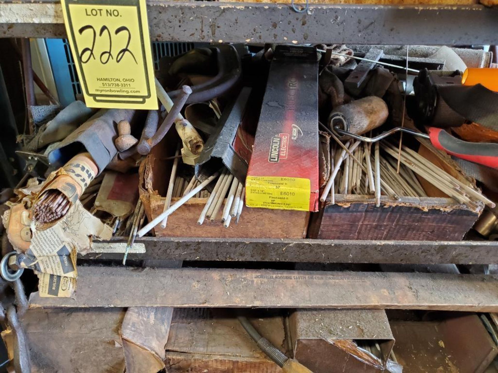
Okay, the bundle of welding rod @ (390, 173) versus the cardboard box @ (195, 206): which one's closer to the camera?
cardboard box
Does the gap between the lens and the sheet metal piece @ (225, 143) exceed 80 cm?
no
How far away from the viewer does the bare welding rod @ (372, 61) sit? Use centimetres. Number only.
78.2
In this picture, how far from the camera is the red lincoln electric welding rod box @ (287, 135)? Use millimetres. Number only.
584
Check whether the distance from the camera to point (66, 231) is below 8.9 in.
no
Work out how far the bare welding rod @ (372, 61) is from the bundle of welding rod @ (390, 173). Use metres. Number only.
0.231
